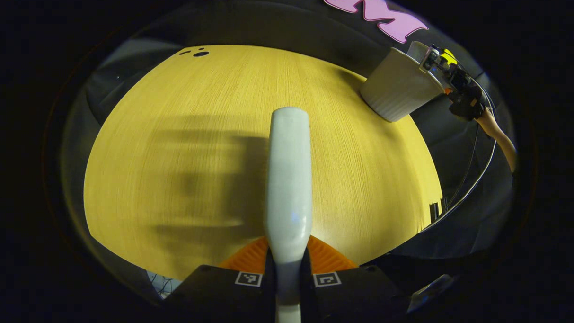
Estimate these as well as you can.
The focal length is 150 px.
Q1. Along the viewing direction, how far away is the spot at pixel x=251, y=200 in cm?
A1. About 18.8 centimeters

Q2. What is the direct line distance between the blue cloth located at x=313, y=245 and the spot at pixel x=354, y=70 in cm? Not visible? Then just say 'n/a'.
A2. n/a

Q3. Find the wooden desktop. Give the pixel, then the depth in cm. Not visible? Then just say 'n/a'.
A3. x=172, y=135, 18.7 centimeters

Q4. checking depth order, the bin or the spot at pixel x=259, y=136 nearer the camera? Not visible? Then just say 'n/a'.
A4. The spot at pixel x=259, y=136

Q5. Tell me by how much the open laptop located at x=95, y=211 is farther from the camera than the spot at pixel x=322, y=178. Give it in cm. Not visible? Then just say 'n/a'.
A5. n/a

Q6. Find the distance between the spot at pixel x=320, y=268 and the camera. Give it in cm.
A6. About 7.5 centimeters

